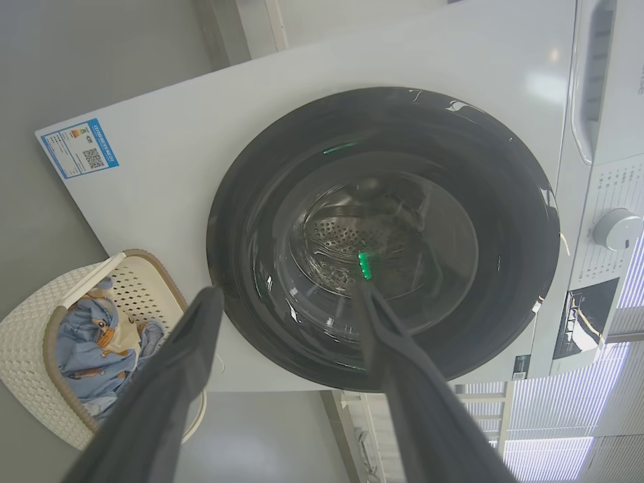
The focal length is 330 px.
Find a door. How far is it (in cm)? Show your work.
Location: (244, 221)
Endpoints: (208, 266), (557, 209)
Apparent span = √((557 − 208)² + (266 − 209)²) = 354 px
Actual span ≈ 44.9 cm
Distance from the camera = focal length × actual span / apparent span = 330 × 44.9 / 354 = 41.9 cm
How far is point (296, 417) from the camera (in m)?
1.340
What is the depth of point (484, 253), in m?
0.446
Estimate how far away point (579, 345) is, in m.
0.502
